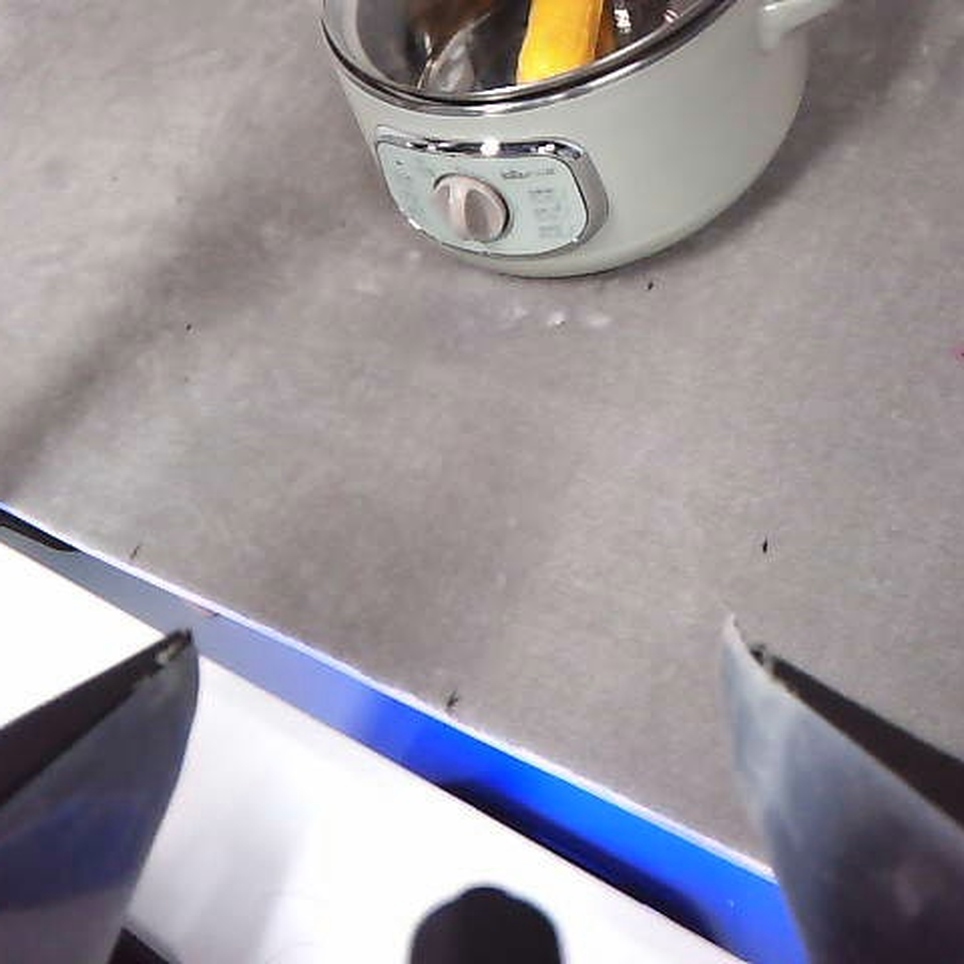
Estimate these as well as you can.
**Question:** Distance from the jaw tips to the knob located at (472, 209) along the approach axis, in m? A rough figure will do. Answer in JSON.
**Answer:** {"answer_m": 0.35}

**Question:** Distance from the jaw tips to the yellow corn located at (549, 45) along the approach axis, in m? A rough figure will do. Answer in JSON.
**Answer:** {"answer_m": 0.43}

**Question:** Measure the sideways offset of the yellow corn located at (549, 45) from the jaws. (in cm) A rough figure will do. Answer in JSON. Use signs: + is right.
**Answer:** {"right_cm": 4}

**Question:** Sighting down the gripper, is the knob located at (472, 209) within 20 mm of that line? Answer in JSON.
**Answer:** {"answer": false}

